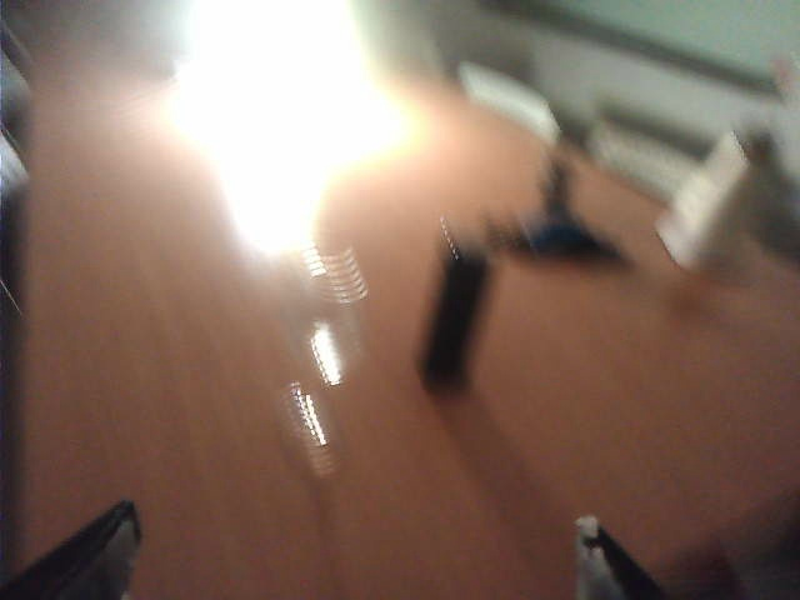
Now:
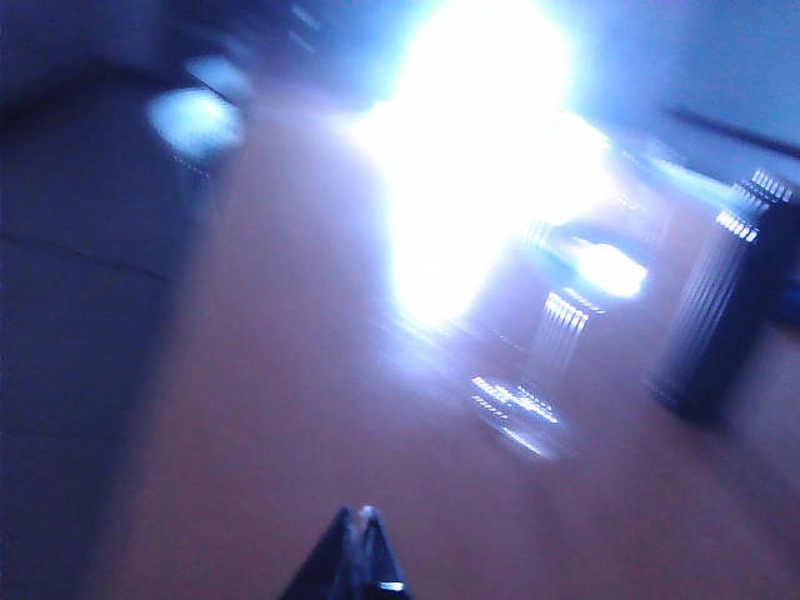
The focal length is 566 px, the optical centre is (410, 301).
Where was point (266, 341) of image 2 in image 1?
[101, 415]
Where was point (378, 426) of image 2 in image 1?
[201, 465]
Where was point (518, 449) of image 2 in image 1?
[306, 448]
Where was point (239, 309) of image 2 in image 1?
[70, 389]
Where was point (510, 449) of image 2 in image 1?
[300, 450]
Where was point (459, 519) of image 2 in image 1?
[263, 520]
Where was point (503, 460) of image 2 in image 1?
[295, 461]
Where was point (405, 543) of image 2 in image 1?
[227, 550]
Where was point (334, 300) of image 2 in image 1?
[152, 350]
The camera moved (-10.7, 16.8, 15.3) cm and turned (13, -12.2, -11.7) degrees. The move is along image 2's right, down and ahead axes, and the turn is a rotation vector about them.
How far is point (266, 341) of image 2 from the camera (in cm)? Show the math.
Match in image 1: (101, 415)
Lens distortion: small
Corrected for the turn = (101, 415) rotated by (-13, 12.2, 11.7) degrees = (202, 486)
Parallax in y = 486 − 341 = 145 px
Pixels from centre = 486 − 301 = 185 px
Depth = (focal length × move down − pixels from centre × move ahead) ÷ parallax = (566 × 16.8 − 185 × 15.3) ÷ 145 = (9508.8 − 2830.5) ÷ 145 = 6678.3 ÷ 145 = 46.1 cm
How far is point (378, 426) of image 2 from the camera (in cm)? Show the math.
Match in image 1: (201, 465)
Lens distortion: small
Corrected for the turn = (201, 465) rotated by (-13, 12.2, 11.7) degrees = (275, 564)
Parallax in y = 564 − 426 = 138 px
Pixels from centre = 564 − 301 = 263 px
Depth = (focal length × move down − pixels from centre × move ahead) ÷ parallax = (566 × 16.8 − 263 × 15.3) ÷ 138 = (9508.8 − 4023.9) ÷ 138 = 5484.9 ÷ 138 = 39.7 cm
